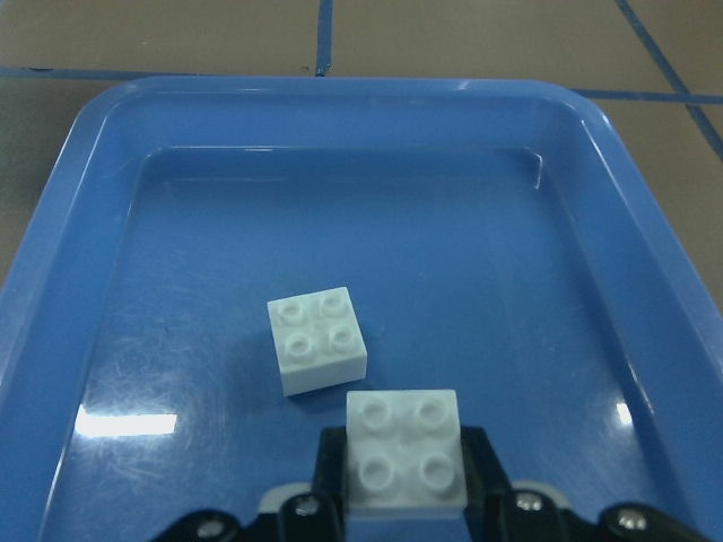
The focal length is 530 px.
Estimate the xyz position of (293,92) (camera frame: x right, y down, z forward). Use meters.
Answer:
(-0.037, -0.094, 0.274)

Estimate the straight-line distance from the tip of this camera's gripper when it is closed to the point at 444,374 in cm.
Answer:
5.6

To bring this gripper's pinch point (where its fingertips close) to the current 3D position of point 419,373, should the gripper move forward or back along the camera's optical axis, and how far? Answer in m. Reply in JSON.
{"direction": "forward", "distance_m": 0.049}

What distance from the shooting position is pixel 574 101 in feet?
0.916

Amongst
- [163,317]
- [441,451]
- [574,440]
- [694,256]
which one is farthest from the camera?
[694,256]

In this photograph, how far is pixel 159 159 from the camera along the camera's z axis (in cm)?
28.0

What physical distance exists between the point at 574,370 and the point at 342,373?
0.311 ft

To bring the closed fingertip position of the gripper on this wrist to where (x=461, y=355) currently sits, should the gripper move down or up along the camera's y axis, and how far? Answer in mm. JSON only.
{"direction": "up", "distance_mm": 23}

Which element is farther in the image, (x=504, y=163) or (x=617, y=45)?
(x=617, y=45)

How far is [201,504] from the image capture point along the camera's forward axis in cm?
17.5

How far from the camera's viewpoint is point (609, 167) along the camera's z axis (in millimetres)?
248

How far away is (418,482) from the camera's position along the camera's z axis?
0.141 meters

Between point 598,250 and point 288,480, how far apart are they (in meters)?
0.170

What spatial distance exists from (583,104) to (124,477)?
27.3 centimetres

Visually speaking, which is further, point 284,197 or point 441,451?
point 284,197

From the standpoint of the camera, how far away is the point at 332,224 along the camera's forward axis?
25.8cm

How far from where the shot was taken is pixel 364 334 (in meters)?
0.220

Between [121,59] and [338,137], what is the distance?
165mm

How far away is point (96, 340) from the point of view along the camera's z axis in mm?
211

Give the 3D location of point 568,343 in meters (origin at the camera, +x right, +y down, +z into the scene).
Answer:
(0.086, 0.031, 0.222)

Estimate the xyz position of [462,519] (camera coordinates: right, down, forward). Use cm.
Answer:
(3.3, 8.4, 17.6)

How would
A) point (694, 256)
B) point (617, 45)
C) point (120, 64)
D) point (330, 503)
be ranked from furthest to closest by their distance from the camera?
point (617, 45) > point (120, 64) > point (694, 256) > point (330, 503)

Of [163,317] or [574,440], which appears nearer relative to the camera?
[574,440]

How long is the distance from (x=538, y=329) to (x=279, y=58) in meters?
0.246

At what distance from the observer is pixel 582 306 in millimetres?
233

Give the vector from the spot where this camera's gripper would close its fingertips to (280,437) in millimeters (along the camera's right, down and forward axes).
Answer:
(-42, 3, 30)

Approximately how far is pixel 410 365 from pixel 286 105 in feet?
0.504
